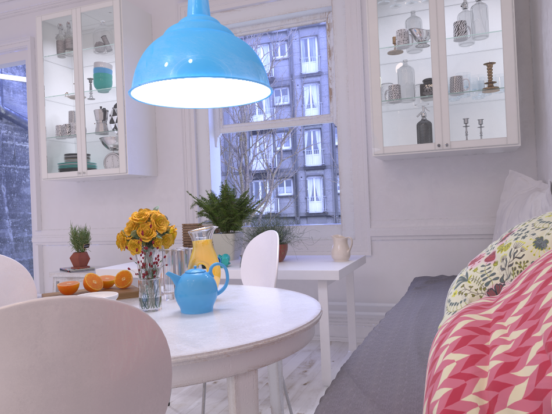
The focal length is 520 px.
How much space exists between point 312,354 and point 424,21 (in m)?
2.15

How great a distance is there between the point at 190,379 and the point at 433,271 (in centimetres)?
255

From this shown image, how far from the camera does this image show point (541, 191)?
9.27 feet

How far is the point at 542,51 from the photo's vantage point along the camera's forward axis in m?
2.77

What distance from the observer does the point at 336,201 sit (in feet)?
23.2

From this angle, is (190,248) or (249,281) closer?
(190,248)

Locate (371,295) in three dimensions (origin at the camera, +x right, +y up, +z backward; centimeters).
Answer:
(66, -61, -357)

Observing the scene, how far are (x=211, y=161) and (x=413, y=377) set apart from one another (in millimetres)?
2912

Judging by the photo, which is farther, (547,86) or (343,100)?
(343,100)

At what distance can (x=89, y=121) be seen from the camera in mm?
3892

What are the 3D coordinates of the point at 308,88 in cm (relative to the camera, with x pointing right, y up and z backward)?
(24, 89, -386)

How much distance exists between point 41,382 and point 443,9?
9.74 ft

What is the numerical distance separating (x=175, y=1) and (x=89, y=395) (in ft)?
12.6

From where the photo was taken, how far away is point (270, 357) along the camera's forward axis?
133cm

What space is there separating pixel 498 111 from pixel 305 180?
438 centimetres

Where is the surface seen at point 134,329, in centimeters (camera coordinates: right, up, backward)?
(-23, -20, -84)

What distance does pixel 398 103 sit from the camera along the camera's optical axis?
3.10 meters

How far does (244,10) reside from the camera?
154 inches

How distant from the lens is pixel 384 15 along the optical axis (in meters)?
3.12

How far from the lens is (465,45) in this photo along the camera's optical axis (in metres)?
2.96

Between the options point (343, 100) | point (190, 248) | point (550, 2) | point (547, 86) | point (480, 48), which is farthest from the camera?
point (343, 100)

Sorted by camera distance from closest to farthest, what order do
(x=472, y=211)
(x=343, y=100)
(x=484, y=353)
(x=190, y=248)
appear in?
(x=484, y=353), (x=190, y=248), (x=472, y=211), (x=343, y=100)

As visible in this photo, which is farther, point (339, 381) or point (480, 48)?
point (480, 48)
